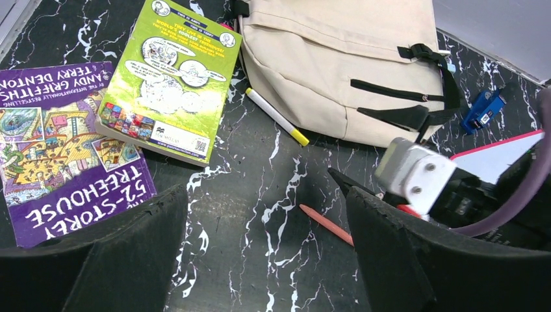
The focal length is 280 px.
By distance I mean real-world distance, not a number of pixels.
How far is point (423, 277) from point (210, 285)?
12.21 inches

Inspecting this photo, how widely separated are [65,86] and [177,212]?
28.6cm

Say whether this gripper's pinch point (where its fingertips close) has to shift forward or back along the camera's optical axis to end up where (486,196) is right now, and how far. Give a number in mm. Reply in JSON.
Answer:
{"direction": "forward", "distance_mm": 101}

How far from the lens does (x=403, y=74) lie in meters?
0.505

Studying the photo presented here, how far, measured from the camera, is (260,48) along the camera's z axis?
401 mm

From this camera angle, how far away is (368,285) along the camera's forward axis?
11.5 centimetres

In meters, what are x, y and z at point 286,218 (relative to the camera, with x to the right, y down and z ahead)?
(0.022, 0.084, 0.394)

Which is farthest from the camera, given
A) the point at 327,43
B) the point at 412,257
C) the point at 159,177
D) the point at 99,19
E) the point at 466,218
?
the point at 327,43

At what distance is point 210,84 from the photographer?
36.8 centimetres

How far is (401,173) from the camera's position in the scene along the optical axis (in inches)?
8.26

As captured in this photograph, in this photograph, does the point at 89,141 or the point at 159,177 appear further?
the point at 159,177

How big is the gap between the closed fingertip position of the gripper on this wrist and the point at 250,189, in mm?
240

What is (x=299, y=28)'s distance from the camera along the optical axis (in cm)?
43.7

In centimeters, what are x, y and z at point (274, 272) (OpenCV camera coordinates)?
(0.5, 14.9, 36.8)

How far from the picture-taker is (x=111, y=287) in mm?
78

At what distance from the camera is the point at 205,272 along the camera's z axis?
0.339m

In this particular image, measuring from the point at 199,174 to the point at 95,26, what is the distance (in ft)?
0.801

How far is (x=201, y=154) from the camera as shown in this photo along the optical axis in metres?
0.343

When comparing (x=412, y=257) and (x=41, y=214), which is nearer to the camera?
(x=412, y=257)

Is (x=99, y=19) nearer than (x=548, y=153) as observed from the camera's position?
No

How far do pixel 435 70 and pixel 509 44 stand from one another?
14.15 inches

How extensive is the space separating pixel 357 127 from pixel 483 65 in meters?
0.502

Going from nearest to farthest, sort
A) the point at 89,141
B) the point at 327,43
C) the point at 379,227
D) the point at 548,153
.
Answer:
the point at 379,227 → the point at 548,153 → the point at 89,141 → the point at 327,43

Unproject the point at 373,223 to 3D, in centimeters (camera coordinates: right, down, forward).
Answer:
(4.0, 2.5, 10.9)

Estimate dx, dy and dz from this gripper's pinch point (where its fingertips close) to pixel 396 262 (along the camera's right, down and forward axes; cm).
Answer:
(4.3, 1.6, -5.9)

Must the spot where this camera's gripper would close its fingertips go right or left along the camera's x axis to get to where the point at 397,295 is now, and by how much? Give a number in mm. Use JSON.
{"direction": "right", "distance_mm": 44}

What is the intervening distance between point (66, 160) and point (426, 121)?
384 mm
